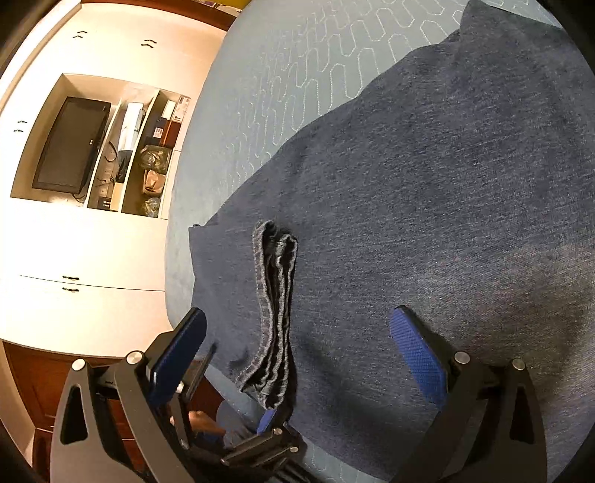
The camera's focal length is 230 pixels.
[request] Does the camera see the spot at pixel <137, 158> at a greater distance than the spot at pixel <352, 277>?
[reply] Yes.
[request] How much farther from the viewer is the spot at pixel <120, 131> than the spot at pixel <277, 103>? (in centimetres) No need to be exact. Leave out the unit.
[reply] 90
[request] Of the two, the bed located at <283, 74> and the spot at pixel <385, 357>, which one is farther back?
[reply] bed located at <283, 74>
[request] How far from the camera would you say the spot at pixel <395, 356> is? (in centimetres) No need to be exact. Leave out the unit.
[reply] 12
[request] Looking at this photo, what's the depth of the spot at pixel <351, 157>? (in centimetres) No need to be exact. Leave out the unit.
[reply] 16
